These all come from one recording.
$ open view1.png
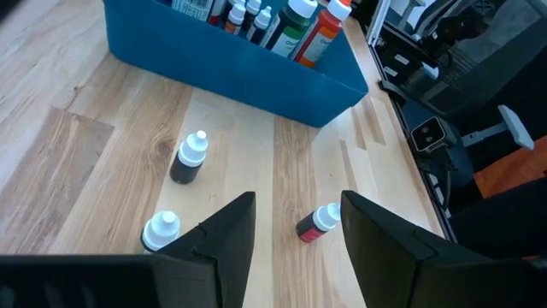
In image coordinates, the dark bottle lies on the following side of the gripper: left.
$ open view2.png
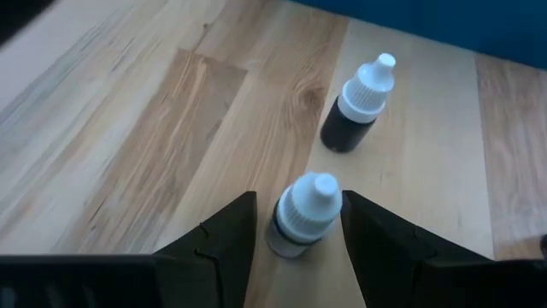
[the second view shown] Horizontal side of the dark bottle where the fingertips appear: left
